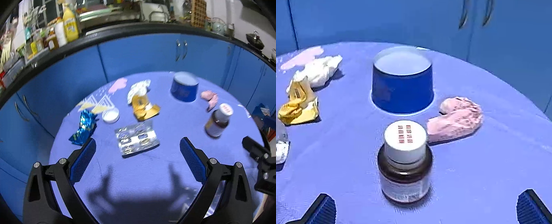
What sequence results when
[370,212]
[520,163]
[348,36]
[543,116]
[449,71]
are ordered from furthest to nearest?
[348,36], [449,71], [543,116], [520,163], [370,212]

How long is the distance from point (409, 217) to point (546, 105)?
773 mm

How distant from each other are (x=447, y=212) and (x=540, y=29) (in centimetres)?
56.8

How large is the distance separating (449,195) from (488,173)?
0.05 meters

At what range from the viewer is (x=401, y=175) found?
0.18m

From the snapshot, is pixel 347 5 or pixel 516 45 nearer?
pixel 347 5

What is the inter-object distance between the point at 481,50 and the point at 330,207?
0.54 m

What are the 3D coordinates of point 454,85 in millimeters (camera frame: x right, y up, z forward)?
(56, 37, 343)

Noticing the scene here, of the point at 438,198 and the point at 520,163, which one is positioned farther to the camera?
the point at 520,163

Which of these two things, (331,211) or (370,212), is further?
(370,212)

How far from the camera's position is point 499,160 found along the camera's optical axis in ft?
0.80

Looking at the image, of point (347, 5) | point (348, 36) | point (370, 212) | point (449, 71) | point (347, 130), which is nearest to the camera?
point (370, 212)

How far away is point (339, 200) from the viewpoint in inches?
8.09

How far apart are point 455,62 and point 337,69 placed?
0.613ft

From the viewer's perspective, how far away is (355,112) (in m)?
0.29

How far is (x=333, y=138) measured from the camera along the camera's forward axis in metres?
0.26

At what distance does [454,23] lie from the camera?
1.654 feet

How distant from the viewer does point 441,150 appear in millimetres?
254

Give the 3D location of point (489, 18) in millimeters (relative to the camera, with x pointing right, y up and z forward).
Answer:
(167, 211, 510)

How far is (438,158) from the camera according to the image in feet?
0.81

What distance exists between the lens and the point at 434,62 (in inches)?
15.39

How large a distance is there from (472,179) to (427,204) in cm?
5.2

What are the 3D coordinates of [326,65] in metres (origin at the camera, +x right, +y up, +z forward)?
(-0.125, 0.067, 0.335)
